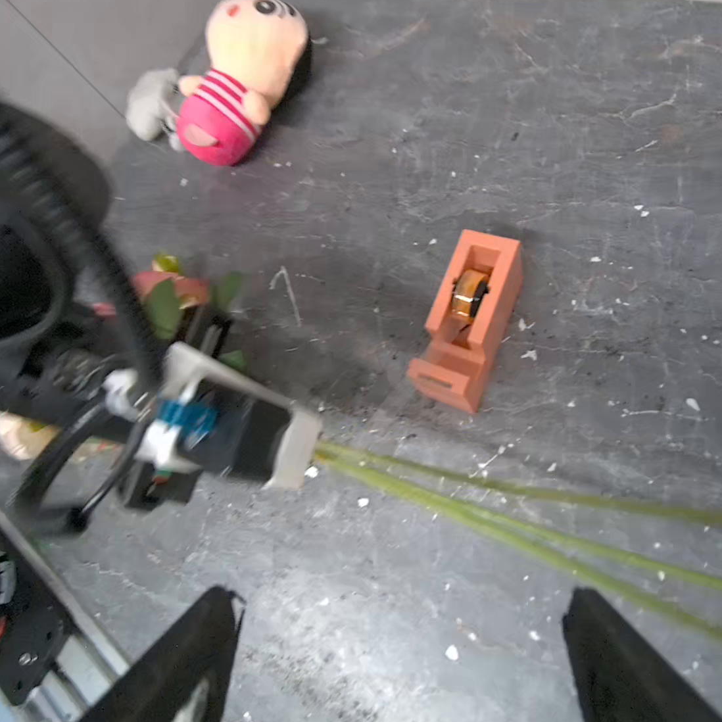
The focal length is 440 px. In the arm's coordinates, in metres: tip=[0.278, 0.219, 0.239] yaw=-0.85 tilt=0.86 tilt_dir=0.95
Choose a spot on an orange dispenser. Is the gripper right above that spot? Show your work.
Orange dispenser: pixel (481, 284)
Spot straight below the gripper: (497, 558)
Offset right in the picture: about 0.003 m
Offset up in the picture: about 0.166 m
Picture right, in the arm's axes = (cos(yaw), sin(yaw)) = (cos(-0.85), sin(-0.85)) = (0.660, -0.751)
Picture up, in the arm's axes = (-sin(yaw), cos(yaw)) = (0.751, 0.660)
Move = offset right * picture right + offset up * picture up = 0.003 * (0.660, -0.751) + 0.166 * (0.751, 0.660) = (0.127, 0.107) m
New position = tip + move = (0.278, 0.219) + (0.127, 0.107) = (0.405, 0.326) m
Length of the move = sqrt(0.127^2 + 0.107^2) = 0.166 m
Lined up (within 0.02 m)? 0.166 >= 0.02, so no
